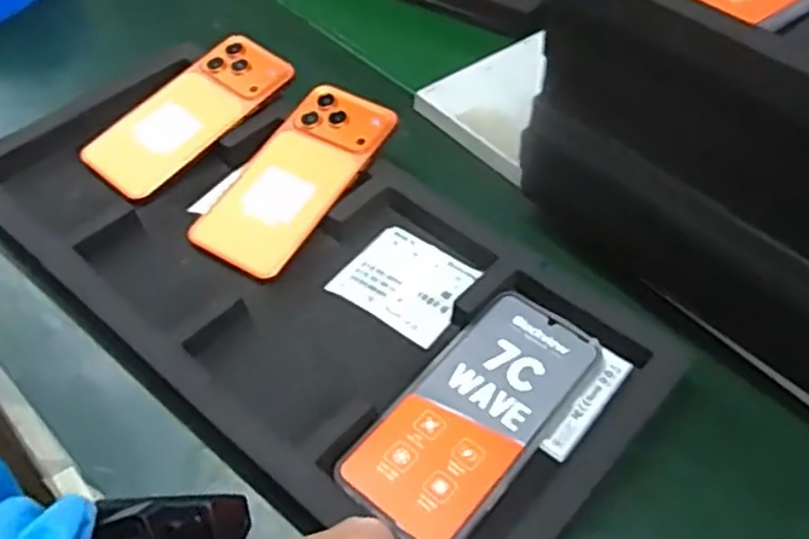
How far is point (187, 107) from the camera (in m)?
0.584
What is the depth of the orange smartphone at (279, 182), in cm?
54.3
